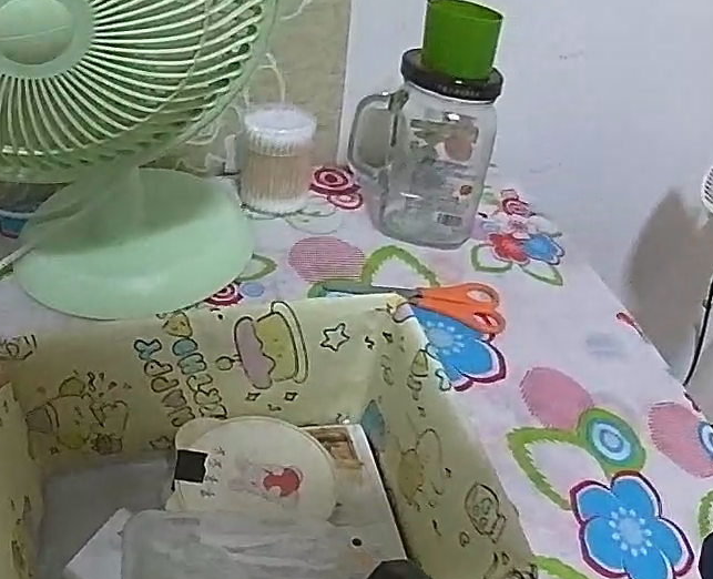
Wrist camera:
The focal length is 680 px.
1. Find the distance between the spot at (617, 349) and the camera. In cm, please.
48.4 cm, roughly.
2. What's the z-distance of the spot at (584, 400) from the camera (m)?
It's about 0.434 m away.
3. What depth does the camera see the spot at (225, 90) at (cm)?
It's roughly 34.2 cm from the lens.
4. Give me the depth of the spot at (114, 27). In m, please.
It's about 0.274 m away.
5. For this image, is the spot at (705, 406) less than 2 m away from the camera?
Yes
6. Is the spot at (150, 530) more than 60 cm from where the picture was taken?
No
